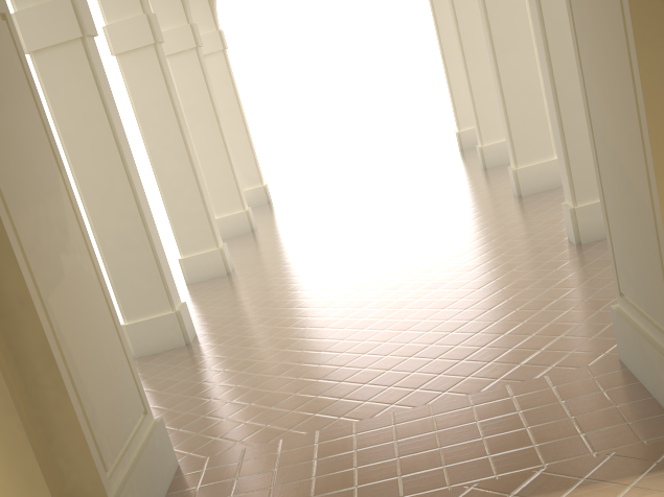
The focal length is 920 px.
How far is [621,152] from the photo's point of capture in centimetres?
576

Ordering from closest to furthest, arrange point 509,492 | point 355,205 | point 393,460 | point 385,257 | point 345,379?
point 509,492 → point 393,460 → point 345,379 → point 385,257 → point 355,205

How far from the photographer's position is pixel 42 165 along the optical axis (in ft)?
20.3

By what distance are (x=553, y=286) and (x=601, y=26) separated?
13.0 ft

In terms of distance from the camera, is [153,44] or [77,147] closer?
[77,147]

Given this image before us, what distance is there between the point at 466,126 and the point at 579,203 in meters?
11.5

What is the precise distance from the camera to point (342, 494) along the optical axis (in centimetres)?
582

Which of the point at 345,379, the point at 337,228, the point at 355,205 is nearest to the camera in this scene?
the point at 345,379

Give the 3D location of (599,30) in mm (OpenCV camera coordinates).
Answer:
(1583, -1271, 5671)

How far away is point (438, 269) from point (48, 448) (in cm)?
641

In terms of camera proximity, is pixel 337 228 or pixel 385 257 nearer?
pixel 385 257

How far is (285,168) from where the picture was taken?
29533 millimetres

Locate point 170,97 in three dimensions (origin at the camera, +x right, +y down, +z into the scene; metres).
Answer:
(-2.41, -2.22, 14.12)

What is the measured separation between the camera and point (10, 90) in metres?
6.02

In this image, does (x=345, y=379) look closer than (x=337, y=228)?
Yes

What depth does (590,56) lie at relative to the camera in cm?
602

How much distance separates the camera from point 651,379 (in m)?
6.00

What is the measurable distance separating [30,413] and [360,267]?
23.9 ft

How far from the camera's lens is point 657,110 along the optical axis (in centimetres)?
510

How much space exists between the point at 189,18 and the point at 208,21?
3738 millimetres

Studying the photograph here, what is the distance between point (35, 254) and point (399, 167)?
54.8 feet

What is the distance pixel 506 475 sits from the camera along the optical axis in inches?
216

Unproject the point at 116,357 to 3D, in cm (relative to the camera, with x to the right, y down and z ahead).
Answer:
(-155, 78, 653)
